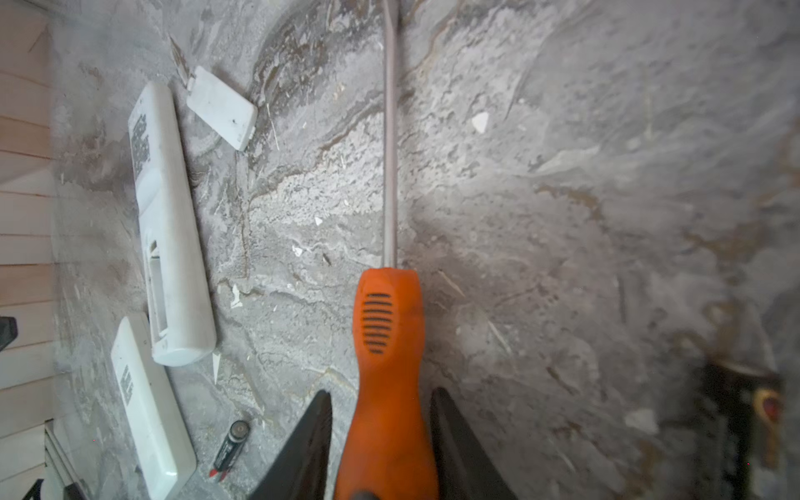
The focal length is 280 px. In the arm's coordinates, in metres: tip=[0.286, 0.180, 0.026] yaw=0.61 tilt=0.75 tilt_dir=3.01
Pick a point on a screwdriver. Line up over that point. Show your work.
Screwdriver: at (385, 329)
Where the gripper would land: (379, 404)
Offset right in the picture ≈ 0.009 m
Offset up in the picture ≈ 0.028 m
Picture right, in the arm's axes = (cos(yaw), sin(yaw)) = (cos(0.61), sin(0.61)) = (0.820, 0.573)
Picture up, in the arm's axes = (-sin(yaw), cos(yaw)) = (-0.573, 0.820)
Move = offset right × picture right + offset up × picture up = 0.009 × (0.820, 0.573) + 0.028 × (-0.573, 0.820) = (-0.009, 0.028) m
Target = tip + move = (0.286, 0.180) + (-0.009, 0.028) = (0.277, 0.208) m
Length of the move = √((-0.009)² + 0.028²) = 0.029 m
Lined up to begin with (within 0.02 m)? 0.029 ≥ 0.02, so no
